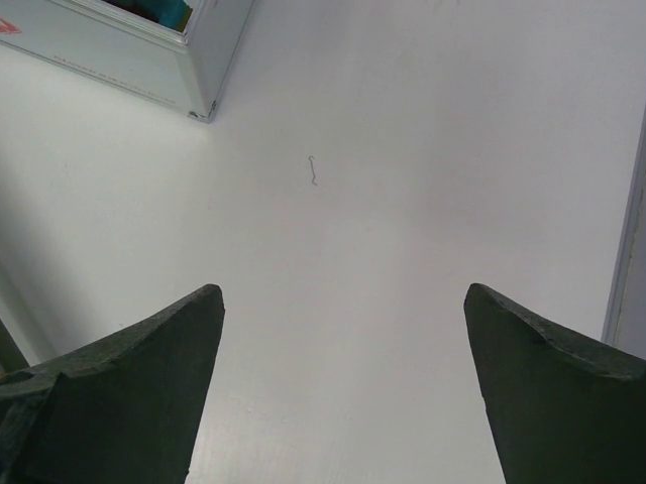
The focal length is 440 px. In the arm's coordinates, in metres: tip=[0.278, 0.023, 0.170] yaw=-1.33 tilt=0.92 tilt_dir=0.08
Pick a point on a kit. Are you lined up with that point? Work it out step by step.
Kit: at (119, 51)
Where the gripper would land if lowered vertically: (295, 269)
Offset right in the image ≈ -0.098 m
Offset up in the image ≈ 0.116 m
Image right, in the arm's axes = (cos(yaw), sin(yaw)) = (cos(-1.33), sin(-1.33)) = (0.238, -0.971)
Image up, in the arm's axes = (-sin(yaw), cos(yaw)) = (0.971, 0.238)
Move = offset right × image right + offset up × image up = -0.098 × (0.238, -0.971) + 0.116 × (0.971, 0.238) = (0.089, 0.123) m
Goal = tip + move = (0.278, 0.023) + (0.089, 0.123) = (0.367, 0.146) m
Distance to move = √(0.089² + 0.123²) = 0.152 m
Lined up (within 0.02 m)? 0.152 ≥ 0.02, so no
